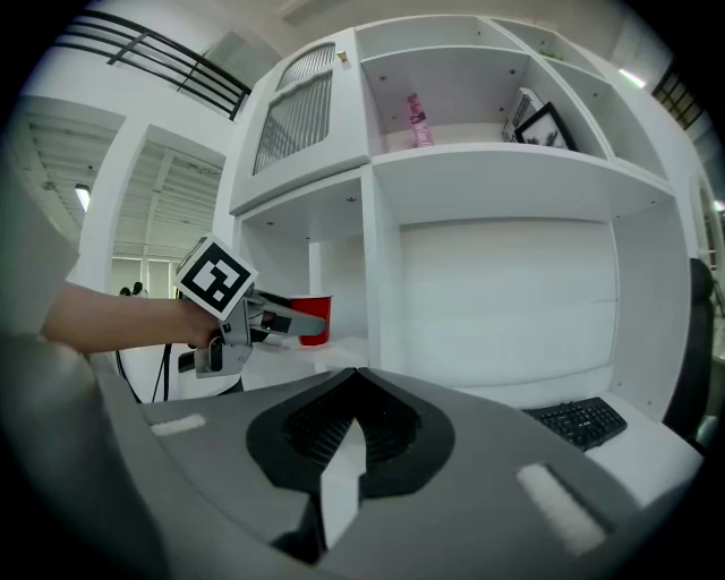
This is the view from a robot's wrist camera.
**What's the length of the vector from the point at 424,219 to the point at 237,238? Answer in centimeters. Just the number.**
40.8

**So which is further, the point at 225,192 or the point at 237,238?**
point at 225,192

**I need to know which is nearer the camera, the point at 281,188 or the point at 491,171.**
point at 491,171

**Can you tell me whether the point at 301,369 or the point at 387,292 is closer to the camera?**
point at 387,292

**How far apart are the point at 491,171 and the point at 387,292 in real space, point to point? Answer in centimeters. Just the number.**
23.2

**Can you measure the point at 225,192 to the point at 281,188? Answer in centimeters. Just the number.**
124.1

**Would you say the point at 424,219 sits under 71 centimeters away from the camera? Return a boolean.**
true

